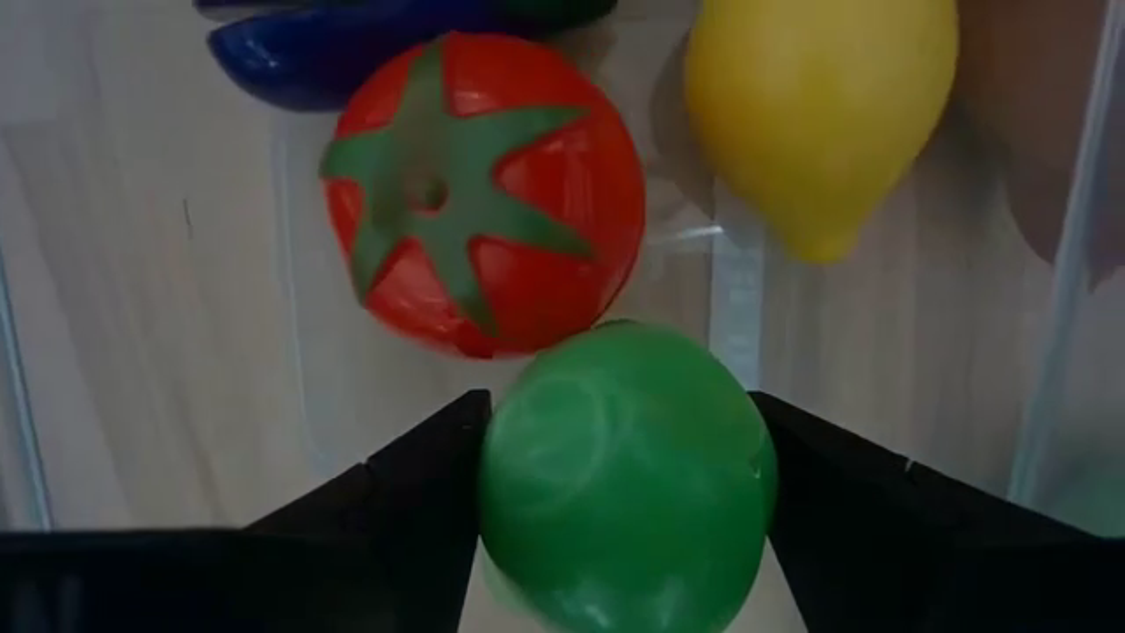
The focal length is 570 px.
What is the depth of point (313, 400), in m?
0.14
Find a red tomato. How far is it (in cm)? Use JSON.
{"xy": [568, 173], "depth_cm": 8.2}
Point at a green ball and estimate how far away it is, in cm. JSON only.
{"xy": [630, 463], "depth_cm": 6.9}
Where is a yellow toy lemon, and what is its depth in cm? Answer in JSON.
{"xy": [818, 76], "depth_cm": 8.4}
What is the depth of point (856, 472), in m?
0.07
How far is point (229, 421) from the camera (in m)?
0.14
